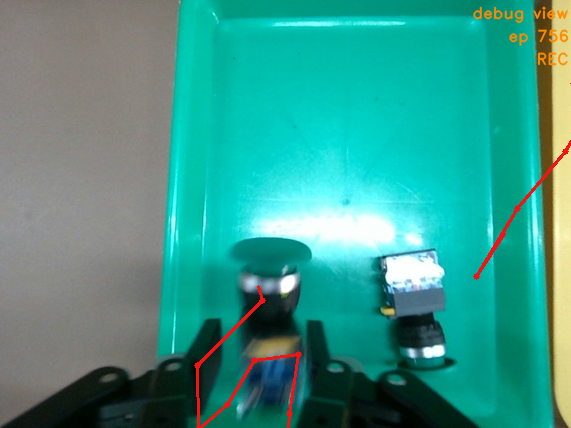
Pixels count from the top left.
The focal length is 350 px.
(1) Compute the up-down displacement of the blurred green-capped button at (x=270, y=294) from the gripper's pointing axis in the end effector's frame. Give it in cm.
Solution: 2.2 cm up.
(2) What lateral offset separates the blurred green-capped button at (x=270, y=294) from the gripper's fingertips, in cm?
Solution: 0.3 cm to the right.
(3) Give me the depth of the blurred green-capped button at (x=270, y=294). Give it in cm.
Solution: 16.5 cm.
